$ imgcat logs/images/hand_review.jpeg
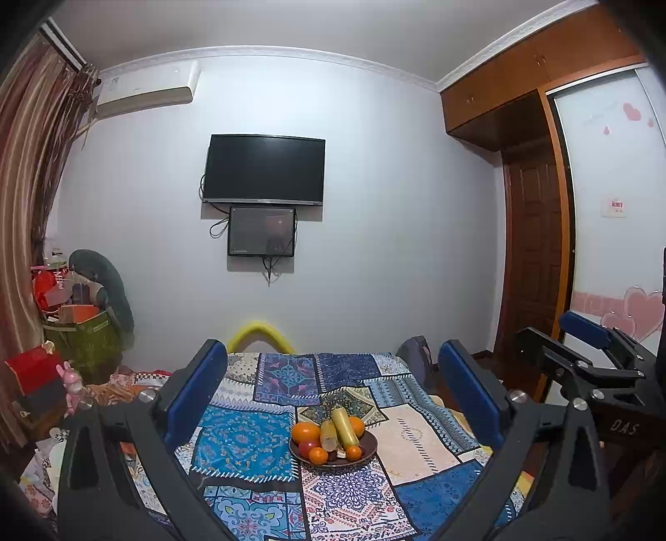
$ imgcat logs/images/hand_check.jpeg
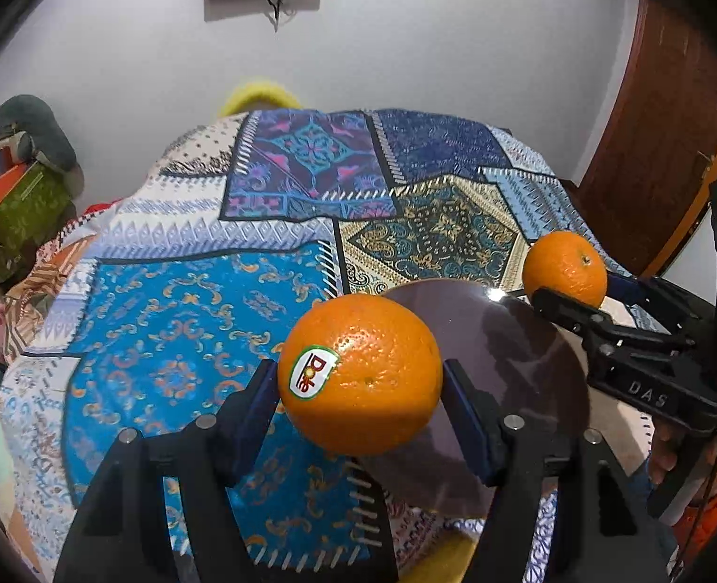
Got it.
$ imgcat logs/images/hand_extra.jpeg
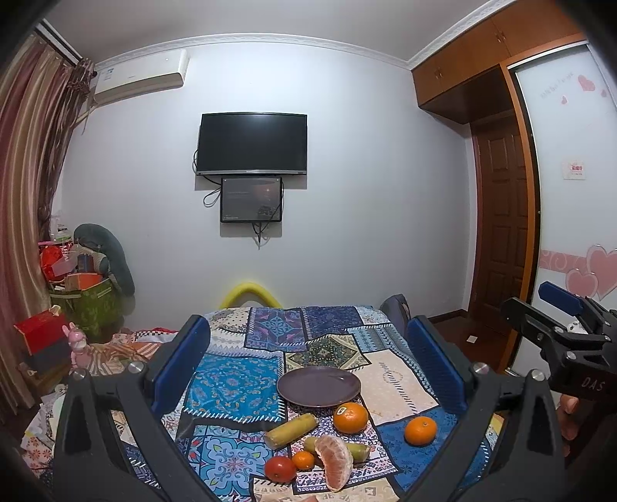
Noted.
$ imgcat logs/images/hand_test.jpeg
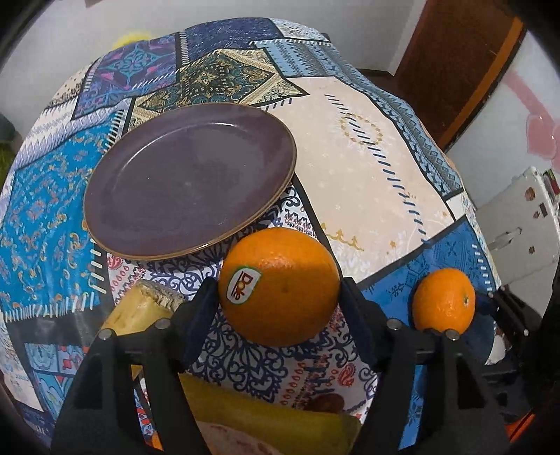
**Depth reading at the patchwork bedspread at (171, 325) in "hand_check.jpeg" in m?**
approximately 0.19 m

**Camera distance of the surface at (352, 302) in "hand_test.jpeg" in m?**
approximately 0.09 m

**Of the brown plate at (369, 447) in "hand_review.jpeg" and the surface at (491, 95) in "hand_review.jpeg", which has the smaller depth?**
the brown plate at (369, 447) in "hand_review.jpeg"

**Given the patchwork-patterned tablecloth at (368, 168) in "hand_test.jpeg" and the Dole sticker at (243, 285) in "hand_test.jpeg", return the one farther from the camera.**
the patchwork-patterned tablecloth

